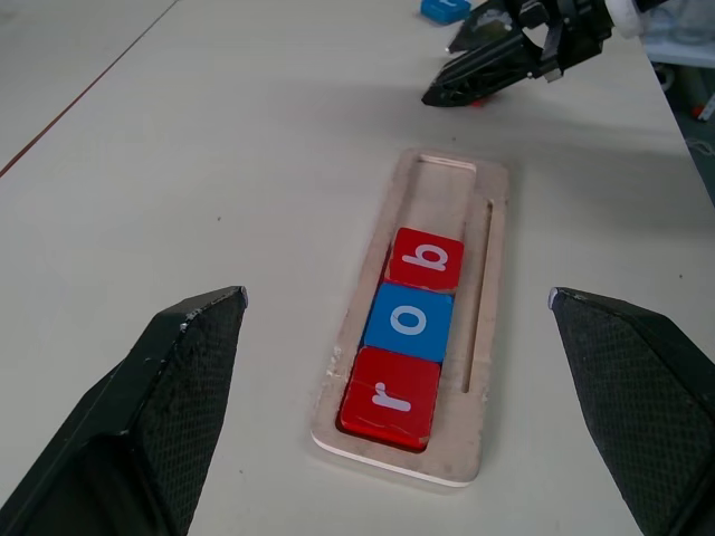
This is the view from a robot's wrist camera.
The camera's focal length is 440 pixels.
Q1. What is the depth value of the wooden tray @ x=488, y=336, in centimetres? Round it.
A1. 18

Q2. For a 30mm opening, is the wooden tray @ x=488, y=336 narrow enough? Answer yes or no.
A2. No

